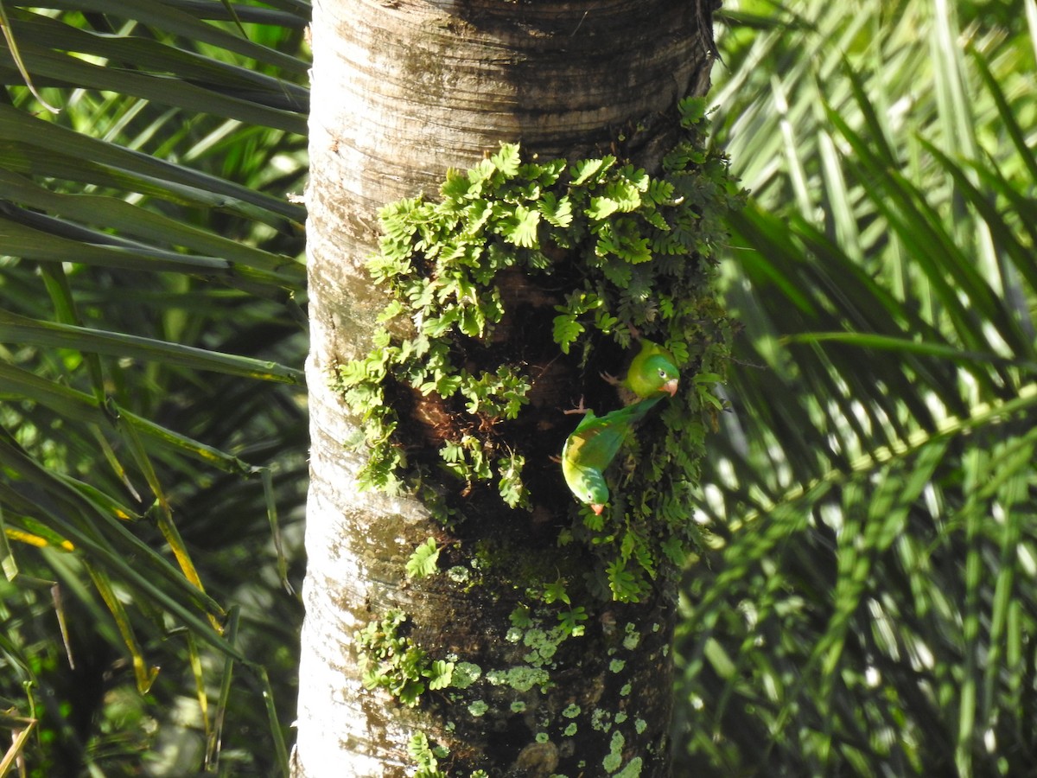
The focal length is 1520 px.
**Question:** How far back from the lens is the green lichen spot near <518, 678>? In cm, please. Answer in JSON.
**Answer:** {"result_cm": 180.1}

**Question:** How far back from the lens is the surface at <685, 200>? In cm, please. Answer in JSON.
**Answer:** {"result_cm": 171.4}

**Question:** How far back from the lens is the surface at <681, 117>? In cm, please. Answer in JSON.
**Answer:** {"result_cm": 170.8}

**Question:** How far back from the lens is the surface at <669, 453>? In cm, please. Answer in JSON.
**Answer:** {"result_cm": 181.4}

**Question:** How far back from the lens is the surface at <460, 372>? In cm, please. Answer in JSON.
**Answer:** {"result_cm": 170.5}

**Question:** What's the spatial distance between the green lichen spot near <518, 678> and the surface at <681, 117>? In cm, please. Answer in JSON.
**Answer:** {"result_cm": 67.9}

